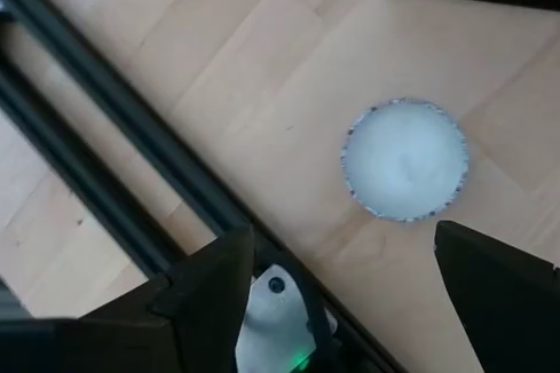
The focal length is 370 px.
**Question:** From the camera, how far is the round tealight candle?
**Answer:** 17.5 cm.

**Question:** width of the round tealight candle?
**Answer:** 5.8 cm.

